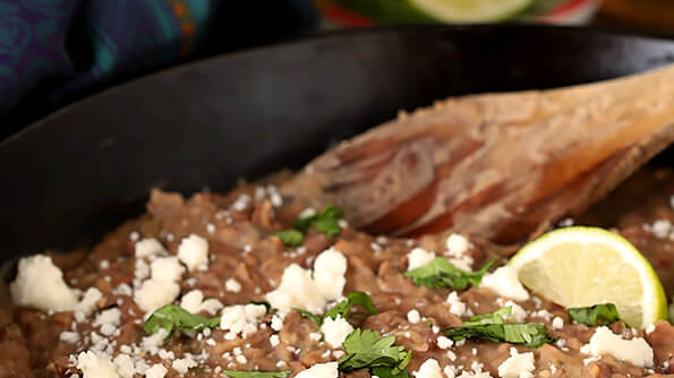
Query: From where this photo was taken, how far away is the lime wedge garnish on beans @ column 593, row 273?
A. 68.3 cm
B. 43.8 cm
Result: A
